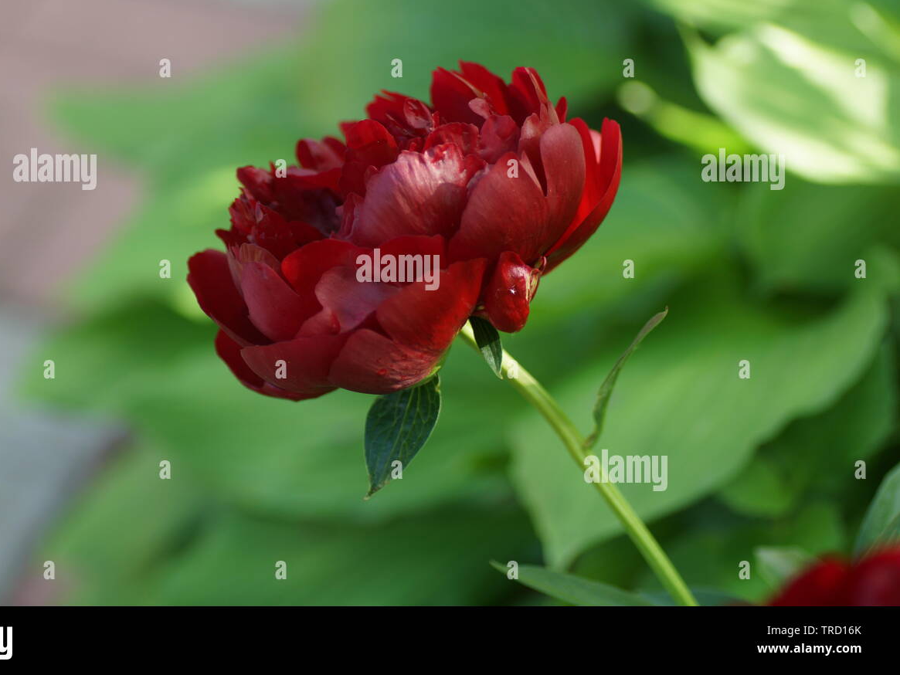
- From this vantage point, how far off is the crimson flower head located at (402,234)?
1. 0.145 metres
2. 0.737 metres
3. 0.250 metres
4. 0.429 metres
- 4.
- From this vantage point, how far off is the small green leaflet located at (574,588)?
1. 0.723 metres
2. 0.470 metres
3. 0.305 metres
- 2.
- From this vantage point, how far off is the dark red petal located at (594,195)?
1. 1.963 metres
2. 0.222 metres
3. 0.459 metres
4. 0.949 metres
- 3.
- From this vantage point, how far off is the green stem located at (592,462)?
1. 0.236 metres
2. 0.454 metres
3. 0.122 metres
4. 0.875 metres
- 2.
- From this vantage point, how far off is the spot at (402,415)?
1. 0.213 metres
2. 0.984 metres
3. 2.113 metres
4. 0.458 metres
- 4.
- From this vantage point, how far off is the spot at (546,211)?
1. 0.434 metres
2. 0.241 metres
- 1.
